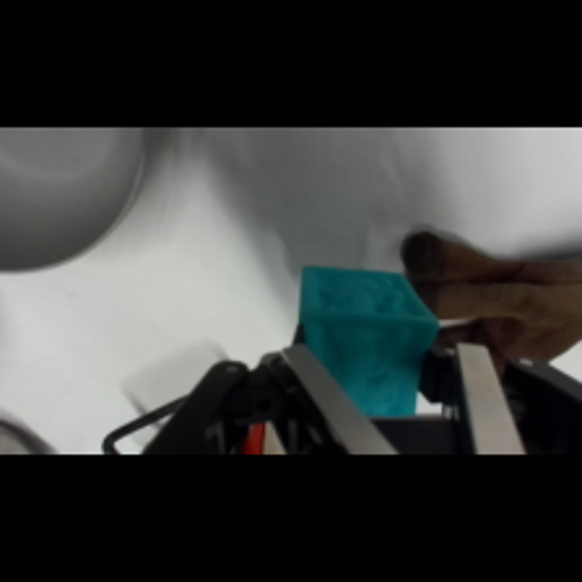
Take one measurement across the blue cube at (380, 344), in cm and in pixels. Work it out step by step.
Physical size ≈ 5.3 cm
Opposite edges: (300, 338), (429, 348)
Size in the image = √((429 − 300)² + (348 − 338)²) = 129 px
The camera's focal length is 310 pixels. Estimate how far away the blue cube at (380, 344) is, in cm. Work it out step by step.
Depth = focal length × physical size ÷ size in the image = 310 × 5.3 ÷ 129 = 12.7 cm
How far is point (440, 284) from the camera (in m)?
0.212
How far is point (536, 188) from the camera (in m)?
0.209
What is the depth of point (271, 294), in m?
0.241
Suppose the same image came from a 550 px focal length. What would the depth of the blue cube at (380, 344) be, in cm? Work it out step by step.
Depth = focal length × physical size ÷ size in the image = 550 × 5.3 ÷ 129 = 22.6 cm
